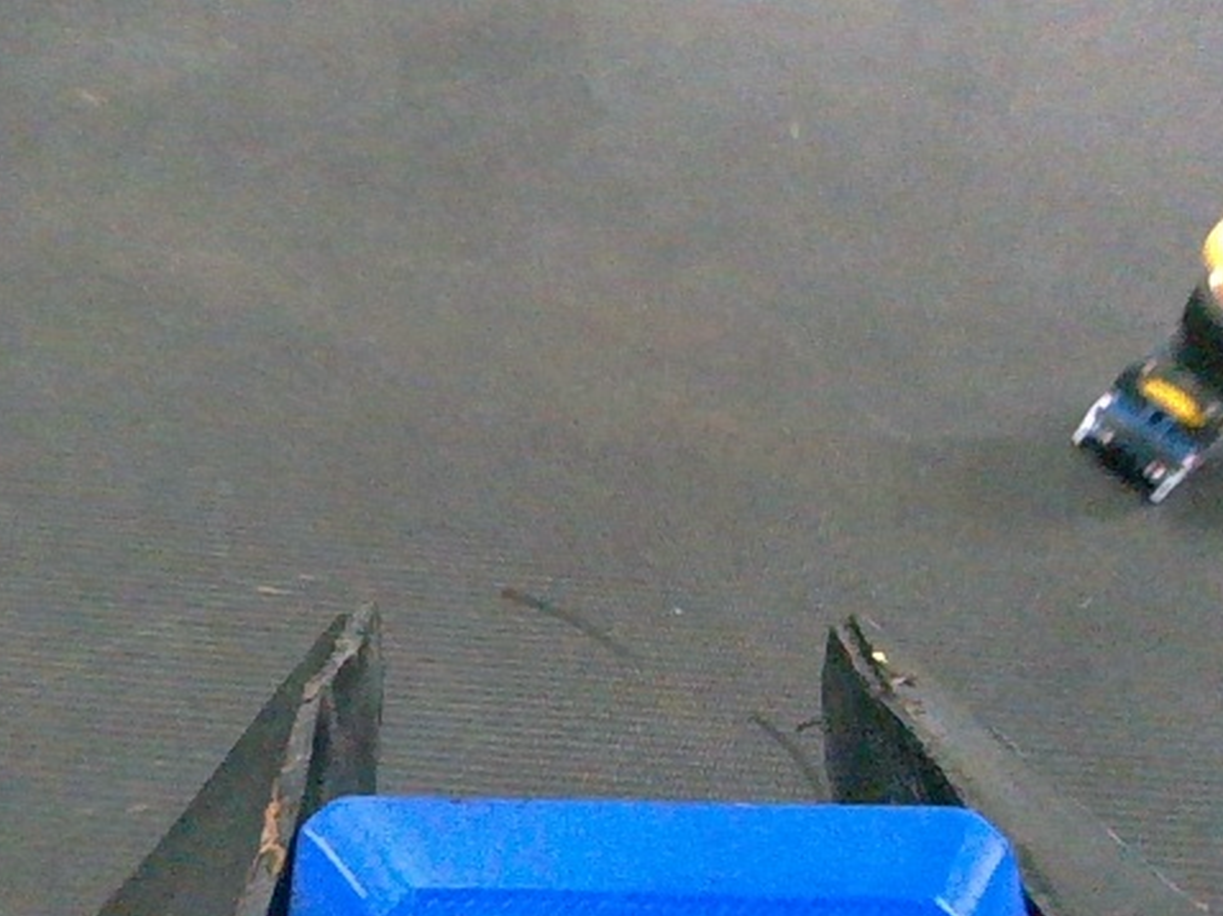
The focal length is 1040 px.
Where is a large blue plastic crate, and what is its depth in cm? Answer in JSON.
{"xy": [436, 907], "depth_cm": 6.1}
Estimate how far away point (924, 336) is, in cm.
34.0
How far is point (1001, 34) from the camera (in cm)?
48.2
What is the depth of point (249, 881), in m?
0.066
